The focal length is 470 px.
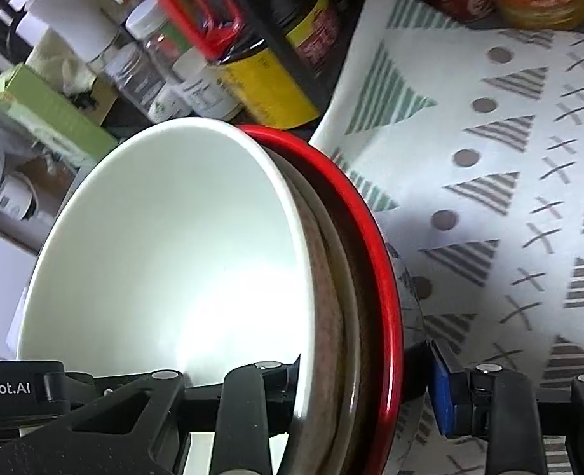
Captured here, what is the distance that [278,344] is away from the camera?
16.7 centimetres

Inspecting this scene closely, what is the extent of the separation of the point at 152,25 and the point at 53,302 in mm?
258

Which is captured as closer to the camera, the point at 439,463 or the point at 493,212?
the point at 439,463

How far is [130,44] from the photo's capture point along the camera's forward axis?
16.26 inches

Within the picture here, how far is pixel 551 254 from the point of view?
0.747ft

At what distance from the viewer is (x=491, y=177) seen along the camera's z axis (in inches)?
10.45

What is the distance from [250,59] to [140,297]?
0.176 metres

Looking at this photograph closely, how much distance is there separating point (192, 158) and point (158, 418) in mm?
97

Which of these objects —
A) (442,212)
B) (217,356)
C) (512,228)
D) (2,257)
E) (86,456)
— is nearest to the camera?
(86,456)

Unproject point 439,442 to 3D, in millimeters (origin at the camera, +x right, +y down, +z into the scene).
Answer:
(71, 104, 215)

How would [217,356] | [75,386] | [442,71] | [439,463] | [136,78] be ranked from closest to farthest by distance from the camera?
[75,386], [217,356], [439,463], [442,71], [136,78]

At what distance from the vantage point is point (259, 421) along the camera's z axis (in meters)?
0.075

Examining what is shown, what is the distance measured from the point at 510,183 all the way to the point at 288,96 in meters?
0.159

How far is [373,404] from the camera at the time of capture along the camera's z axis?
4.12 inches

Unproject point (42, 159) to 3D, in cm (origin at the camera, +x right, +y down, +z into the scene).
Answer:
(-78.4, -23.1, 130.8)

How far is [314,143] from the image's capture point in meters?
0.305

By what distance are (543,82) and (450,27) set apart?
88 mm

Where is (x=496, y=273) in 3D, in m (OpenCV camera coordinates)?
(0.110, 0.020, 0.240)

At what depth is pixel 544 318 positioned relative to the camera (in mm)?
215

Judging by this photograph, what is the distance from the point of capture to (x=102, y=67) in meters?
0.432

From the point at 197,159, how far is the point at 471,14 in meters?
0.291

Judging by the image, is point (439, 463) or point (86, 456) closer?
point (86, 456)

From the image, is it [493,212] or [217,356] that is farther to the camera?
[493,212]
